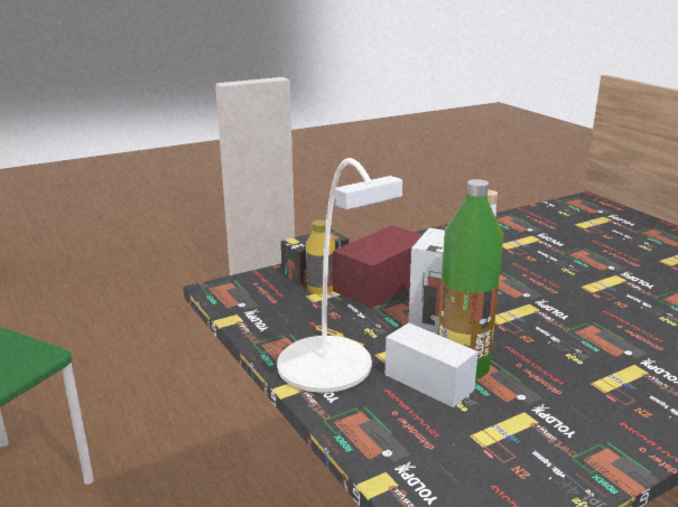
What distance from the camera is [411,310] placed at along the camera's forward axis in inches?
48.06

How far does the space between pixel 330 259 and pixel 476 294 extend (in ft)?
1.25

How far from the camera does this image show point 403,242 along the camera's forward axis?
138.5 centimetres

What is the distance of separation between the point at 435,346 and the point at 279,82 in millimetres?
2010

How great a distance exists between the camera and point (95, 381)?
273.2cm

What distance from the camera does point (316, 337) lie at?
119.4cm

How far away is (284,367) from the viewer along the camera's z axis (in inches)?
43.78

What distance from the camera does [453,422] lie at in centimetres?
101.0

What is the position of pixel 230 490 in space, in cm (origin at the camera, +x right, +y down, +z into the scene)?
(-33.2, 72.7, 218.6)

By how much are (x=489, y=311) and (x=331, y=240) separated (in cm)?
38.9

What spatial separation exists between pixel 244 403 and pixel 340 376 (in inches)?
62.33

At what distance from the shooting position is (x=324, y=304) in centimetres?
109.1

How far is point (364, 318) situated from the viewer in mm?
1289

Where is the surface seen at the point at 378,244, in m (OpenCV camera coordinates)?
(0.076, -0.017, 1.376)

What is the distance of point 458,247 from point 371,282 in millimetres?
308

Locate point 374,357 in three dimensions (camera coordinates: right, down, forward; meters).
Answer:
(0.059, 0.172, 1.169)

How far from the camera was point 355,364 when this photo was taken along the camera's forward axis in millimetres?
1119

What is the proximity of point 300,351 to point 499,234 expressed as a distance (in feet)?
1.22
